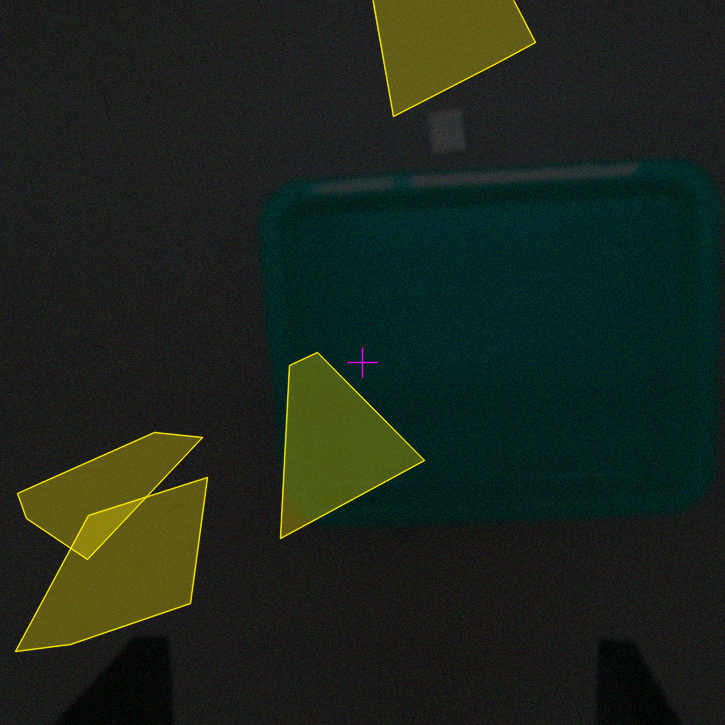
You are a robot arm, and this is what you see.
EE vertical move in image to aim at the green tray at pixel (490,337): up
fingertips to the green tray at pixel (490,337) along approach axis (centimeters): 41.3
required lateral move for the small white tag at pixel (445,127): right
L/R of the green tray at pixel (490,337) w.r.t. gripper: right
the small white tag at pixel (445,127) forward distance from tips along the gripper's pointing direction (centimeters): 39.0
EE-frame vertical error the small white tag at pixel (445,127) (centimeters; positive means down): -21.6
